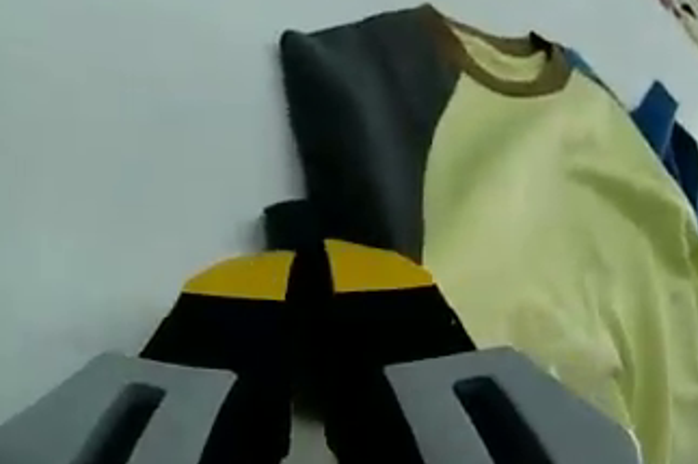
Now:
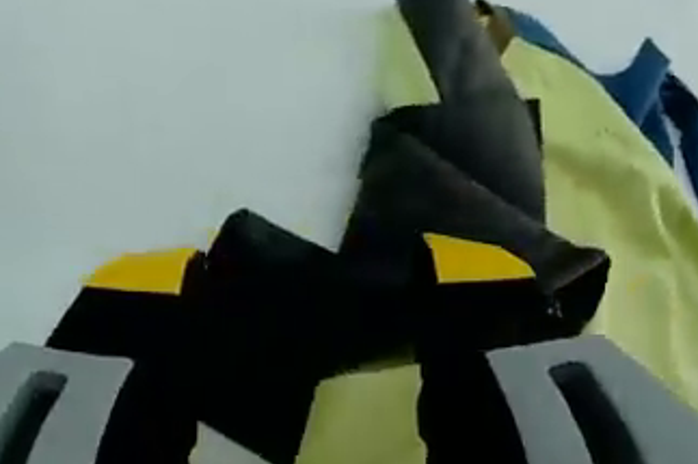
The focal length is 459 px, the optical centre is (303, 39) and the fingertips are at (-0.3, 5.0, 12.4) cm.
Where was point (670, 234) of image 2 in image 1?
[690, 259]
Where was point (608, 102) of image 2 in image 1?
[641, 139]
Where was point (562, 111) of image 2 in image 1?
[610, 145]
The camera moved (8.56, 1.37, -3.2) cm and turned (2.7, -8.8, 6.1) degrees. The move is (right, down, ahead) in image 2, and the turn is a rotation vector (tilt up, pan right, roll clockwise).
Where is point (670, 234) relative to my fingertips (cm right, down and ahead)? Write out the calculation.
Same point in image 1: (690, 259)
Lens distortion: too large to triangulate
Depth ≈ 17.9 cm
Right of the camera ≈ 20.8 cm
Down from the camera ≈ 11.0 cm
From the fingertips = (right, down, depth) − fingertips = (20.8, 11.0, 17.9) − (-0.3, 5.0, 12.4) = (21.1, 6.0, 5.5) cm
Is that point where the fingertips would close? no
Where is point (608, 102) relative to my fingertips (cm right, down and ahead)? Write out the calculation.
Same point in image 1: (641, 139)
Lens distortion: too large to triangulate
Depth ≈ 24.2 cm
Right of the camera ≈ 19.3 cm
Down from the camera ≈ 4.0 cm
From the fingertips = (right, down, depth) − fingertips = (19.3, 4.0, 24.2) − (-0.3, 5.0, 12.4) = (19.6, -1.0, 11.8) cm
Is that point where the fingertips would close? no
